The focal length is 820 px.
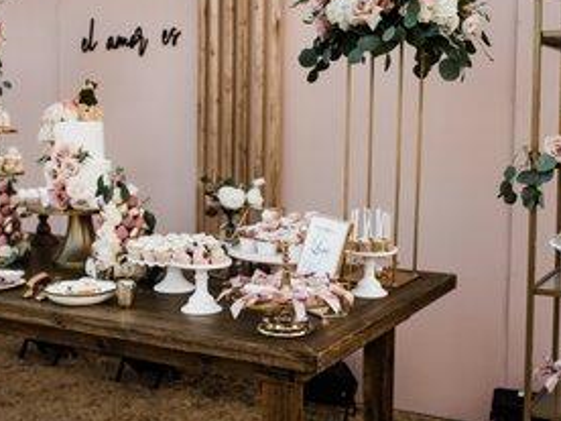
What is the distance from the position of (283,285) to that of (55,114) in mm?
1307

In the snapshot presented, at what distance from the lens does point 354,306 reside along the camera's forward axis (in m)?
2.82

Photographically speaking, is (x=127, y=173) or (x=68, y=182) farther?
(x=127, y=173)

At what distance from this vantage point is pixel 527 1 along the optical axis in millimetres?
3836

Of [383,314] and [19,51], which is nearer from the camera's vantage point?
[383,314]

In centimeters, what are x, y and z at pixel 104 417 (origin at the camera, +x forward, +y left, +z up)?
(423, 90, -106)

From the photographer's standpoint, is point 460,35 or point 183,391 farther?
point 183,391

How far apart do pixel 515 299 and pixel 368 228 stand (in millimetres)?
1315

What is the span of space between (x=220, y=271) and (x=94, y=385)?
1365 mm

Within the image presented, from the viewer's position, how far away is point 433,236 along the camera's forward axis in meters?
4.18

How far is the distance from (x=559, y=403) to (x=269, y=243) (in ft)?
4.03

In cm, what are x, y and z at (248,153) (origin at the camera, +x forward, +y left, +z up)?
(457, 17, 31)

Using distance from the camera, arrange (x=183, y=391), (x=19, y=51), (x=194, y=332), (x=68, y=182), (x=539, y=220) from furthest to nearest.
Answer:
(x=19, y=51)
(x=183, y=391)
(x=539, y=220)
(x=68, y=182)
(x=194, y=332)

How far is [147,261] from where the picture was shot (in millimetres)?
2933

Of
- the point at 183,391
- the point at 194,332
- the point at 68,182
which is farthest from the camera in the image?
the point at 183,391

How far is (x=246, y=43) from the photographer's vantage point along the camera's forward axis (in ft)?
14.9

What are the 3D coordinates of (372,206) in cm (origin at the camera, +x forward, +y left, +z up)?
(438, -49, 2)

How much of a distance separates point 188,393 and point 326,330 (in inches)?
89.4

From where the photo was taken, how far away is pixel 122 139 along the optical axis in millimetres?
5156

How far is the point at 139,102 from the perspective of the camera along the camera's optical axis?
16.6 ft

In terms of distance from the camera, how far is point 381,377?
3216 millimetres

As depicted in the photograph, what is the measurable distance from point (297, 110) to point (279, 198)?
49cm

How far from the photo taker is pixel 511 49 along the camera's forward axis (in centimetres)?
391
